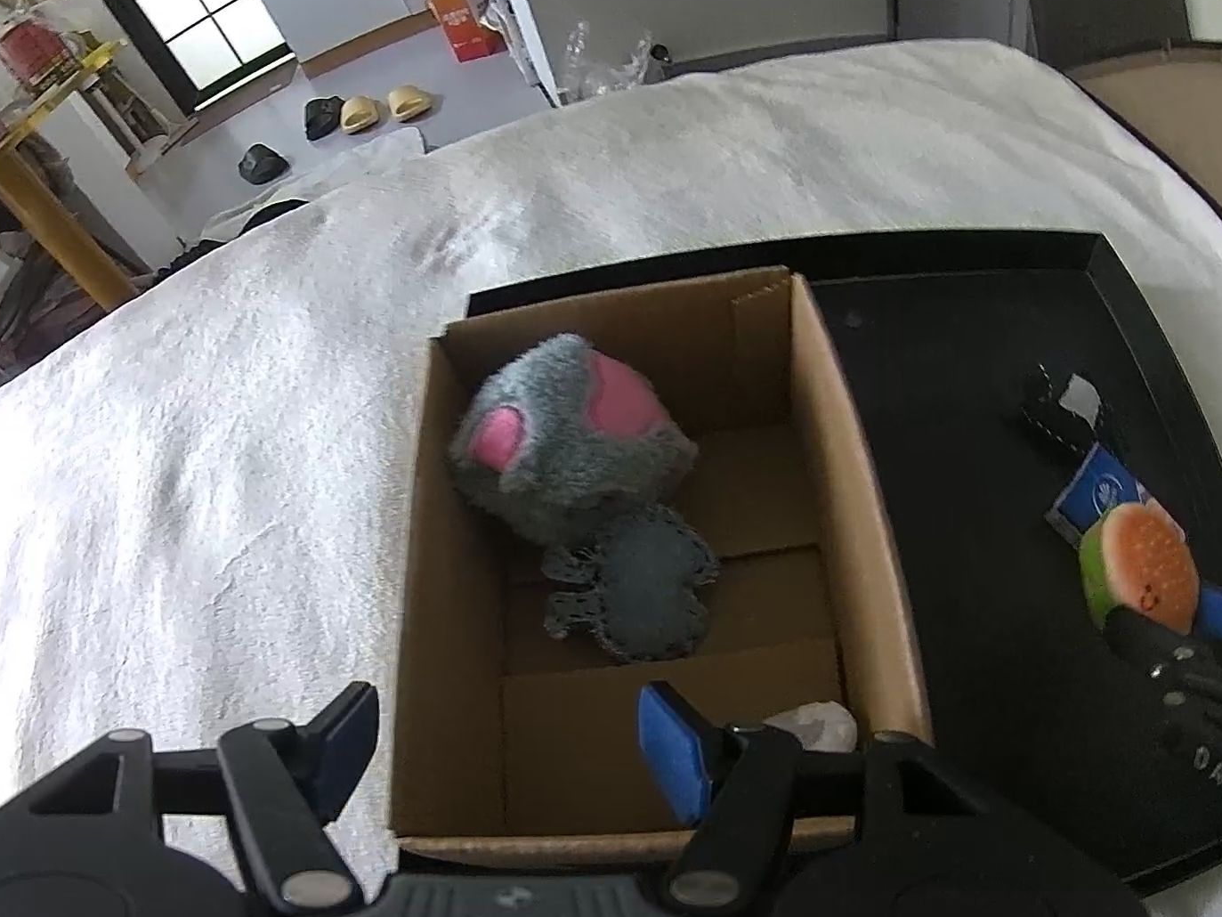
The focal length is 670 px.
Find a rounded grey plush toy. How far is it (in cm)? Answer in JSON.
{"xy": [565, 440], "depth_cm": 21.9}
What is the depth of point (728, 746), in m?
0.100
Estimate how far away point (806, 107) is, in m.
0.404
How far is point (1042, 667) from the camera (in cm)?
19.9
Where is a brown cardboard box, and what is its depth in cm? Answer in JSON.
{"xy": [516, 729], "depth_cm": 25.3}
